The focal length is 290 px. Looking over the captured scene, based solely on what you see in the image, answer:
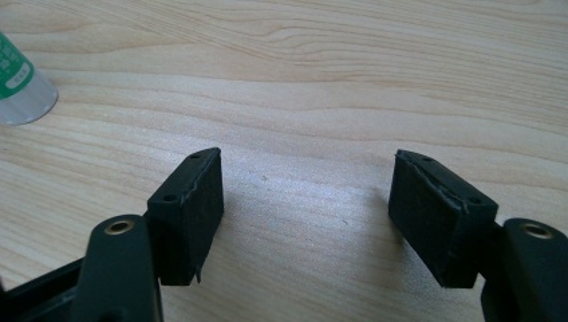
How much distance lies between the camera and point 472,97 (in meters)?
0.13

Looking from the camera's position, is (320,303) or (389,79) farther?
(389,79)

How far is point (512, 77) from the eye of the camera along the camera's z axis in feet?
0.46

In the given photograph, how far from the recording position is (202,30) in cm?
15.3

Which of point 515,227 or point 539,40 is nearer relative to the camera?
point 515,227

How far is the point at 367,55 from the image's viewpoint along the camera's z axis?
0.475ft

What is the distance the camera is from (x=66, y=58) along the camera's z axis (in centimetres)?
14.3

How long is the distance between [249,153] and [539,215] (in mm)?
110

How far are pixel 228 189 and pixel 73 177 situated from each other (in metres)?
0.06

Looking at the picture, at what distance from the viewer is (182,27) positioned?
0.506 feet

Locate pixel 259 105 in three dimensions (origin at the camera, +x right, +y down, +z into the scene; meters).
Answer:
(-0.011, -0.024, 0.129)

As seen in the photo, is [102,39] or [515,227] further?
[102,39]

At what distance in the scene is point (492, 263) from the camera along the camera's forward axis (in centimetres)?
6.3

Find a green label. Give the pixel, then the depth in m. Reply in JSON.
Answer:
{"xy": [16, 83], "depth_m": 0.112}

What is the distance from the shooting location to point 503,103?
0.13m

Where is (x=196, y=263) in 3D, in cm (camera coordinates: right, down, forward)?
(-2.1, 2.5, 6.9)

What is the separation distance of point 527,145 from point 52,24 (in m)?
0.24

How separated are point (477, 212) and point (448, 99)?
86 mm
